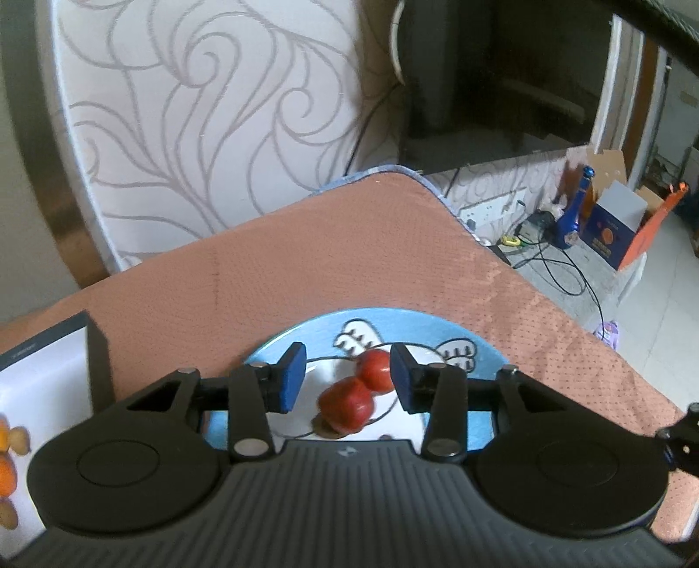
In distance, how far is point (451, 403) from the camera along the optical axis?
0.260 ft

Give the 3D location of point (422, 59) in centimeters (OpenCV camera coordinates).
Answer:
(10.5, -30.6, 38.5)

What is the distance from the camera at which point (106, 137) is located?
0.981 feet

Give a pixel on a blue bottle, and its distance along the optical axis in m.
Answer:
(572, 219), 0.911 m

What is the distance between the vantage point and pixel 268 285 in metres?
0.300

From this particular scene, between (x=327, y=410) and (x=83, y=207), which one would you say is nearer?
(x=327, y=410)

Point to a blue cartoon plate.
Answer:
(481, 345)

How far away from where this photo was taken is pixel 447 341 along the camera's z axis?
22.5 centimetres

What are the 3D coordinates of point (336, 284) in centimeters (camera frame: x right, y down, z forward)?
(-1.2, 0.9, 30.4)

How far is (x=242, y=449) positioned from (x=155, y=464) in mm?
20

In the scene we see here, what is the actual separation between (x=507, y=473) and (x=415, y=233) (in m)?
0.339

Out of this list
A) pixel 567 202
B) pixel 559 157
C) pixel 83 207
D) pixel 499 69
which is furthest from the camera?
pixel 567 202

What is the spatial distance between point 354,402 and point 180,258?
257 millimetres

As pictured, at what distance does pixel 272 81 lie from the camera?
1.255 feet

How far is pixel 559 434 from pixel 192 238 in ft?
1.644

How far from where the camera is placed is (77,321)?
0.208 meters

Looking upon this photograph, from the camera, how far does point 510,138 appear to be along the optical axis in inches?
23.78

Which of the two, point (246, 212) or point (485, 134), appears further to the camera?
point (485, 134)

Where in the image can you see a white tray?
(48,372)

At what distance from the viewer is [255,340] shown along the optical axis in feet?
0.827
